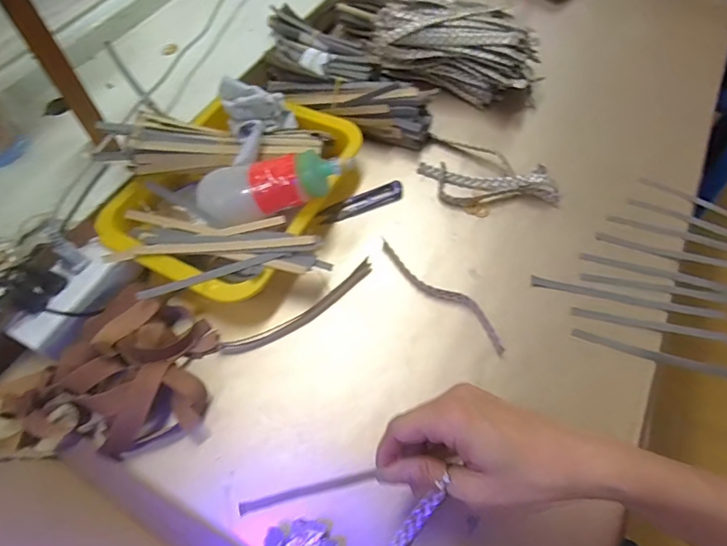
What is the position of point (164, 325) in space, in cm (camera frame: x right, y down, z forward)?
(-18.7, 5.0, 41.5)

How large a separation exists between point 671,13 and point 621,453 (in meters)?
0.724

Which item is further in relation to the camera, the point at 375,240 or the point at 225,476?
the point at 375,240

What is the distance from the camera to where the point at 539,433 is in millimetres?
259

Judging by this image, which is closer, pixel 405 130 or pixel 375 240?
pixel 375 240

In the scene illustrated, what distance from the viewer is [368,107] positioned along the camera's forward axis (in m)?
0.516

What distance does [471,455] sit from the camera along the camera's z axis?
26.2cm

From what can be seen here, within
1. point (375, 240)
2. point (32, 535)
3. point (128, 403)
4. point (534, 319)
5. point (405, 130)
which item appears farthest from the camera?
point (405, 130)

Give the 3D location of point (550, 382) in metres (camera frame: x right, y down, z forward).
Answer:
(0.166, 0.097, 0.392)

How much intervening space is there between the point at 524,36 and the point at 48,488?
2.073 feet

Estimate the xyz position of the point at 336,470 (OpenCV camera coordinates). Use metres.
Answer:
(-0.022, 0.161, 0.361)

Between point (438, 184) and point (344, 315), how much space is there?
0.190 meters

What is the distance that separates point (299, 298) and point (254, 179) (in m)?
0.124

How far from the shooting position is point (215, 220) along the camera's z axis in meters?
0.440

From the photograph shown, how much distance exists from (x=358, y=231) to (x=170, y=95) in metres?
0.299

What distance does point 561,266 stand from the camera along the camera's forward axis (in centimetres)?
44.6

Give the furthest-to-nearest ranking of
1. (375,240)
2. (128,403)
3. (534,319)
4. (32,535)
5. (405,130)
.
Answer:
(405,130) → (375,240) → (534,319) → (128,403) → (32,535)

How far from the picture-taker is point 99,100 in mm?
551

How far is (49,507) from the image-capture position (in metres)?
0.308

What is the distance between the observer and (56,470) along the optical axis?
0.337 m

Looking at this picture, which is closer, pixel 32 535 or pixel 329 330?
pixel 32 535

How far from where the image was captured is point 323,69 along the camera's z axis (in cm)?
57.0

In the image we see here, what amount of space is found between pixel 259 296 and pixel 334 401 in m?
0.132
